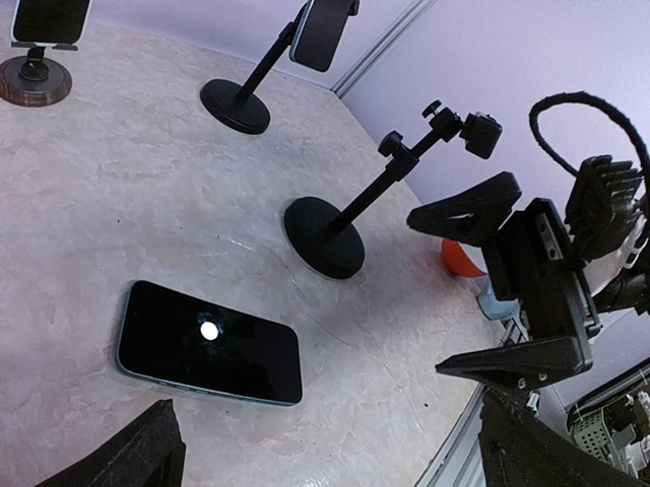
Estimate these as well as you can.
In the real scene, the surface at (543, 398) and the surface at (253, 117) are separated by 75.5 centimetres, point to point.
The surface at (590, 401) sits 61.2 centimetres from the camera.
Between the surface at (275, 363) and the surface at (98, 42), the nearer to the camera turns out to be the surface at (275, 363).
